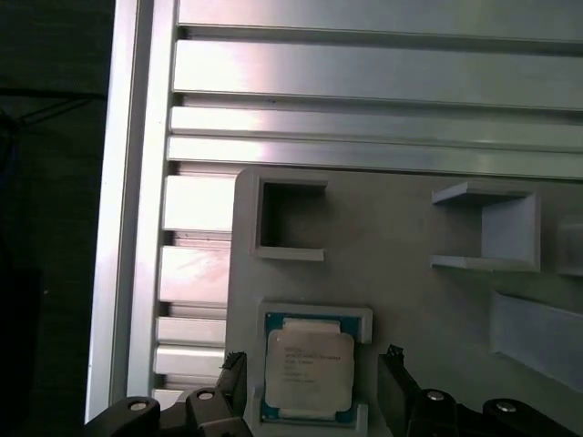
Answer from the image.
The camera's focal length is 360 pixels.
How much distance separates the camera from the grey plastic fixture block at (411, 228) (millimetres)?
195 mm.
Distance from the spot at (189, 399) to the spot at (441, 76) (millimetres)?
204 mm.
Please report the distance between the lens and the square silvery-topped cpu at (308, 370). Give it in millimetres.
176 mm.
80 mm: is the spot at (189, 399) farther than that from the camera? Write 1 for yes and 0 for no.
1
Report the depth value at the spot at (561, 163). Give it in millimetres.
201 mm.
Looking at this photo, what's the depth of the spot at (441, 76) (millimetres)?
204 mm.
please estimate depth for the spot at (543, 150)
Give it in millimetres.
203 mm.
